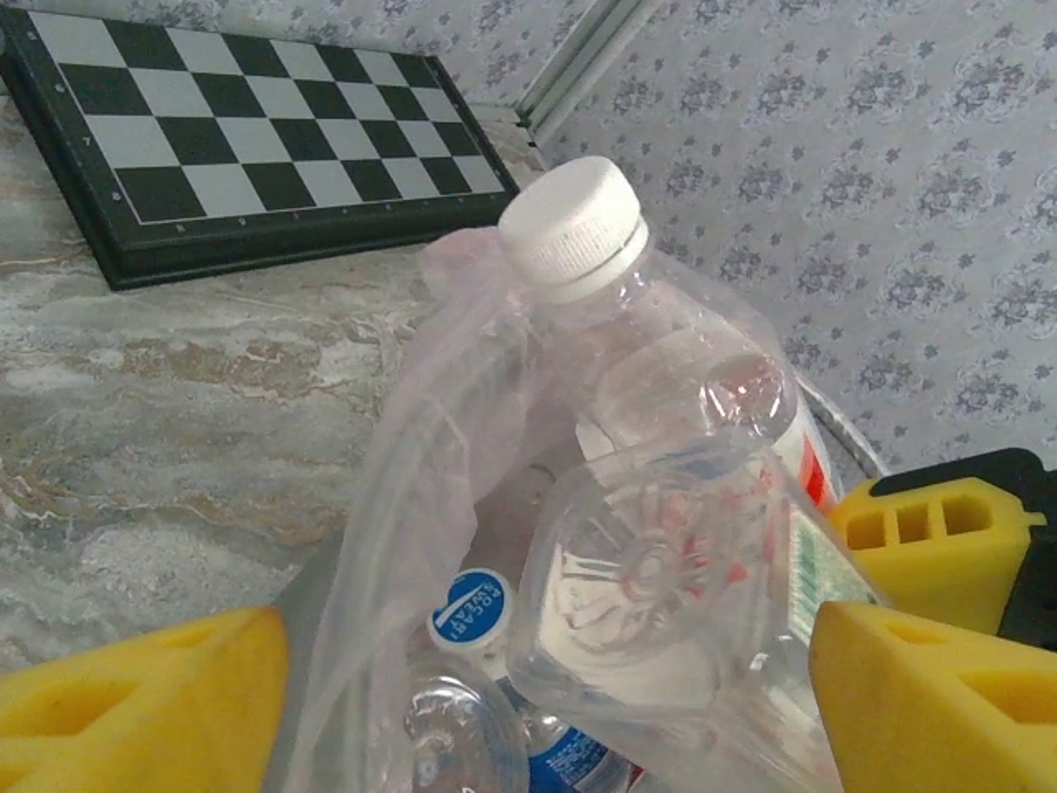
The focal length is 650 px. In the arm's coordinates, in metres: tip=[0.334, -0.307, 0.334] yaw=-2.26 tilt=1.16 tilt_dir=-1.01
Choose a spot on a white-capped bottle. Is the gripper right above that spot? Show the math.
White-capped bottle: pixel (572, 227)
Going straight down, the gripper lands at: (158, 782)
Gap right in the image ≈ 0.002 m
Gap up in the image ≈ 0.083 m
Image right, in the arm's axes = (cos(yaw), sin(yaw)) = (cos(-2.26), sin(-2.26)) = (-0.636, -0.772)
Image up, in the arm's axes = (-sin(yaw), cos(yaw)) = (0.772, -0.636)
Move = gap right × image right + gap up × image up = 0.002 × (-0.636, -0.772) + 0.083 × (0.772, -0.636) = (0.063, -0.054) m
Target = tip + move = (0.334, -0.307) + (0.063, -0.054) = (0.397, -0.361) m
Distance to move = √(0.063² + (-0.054)²) = 0.083 m
Lined up (within 0.02 m)? 0.083 ≥ 0.02, so no
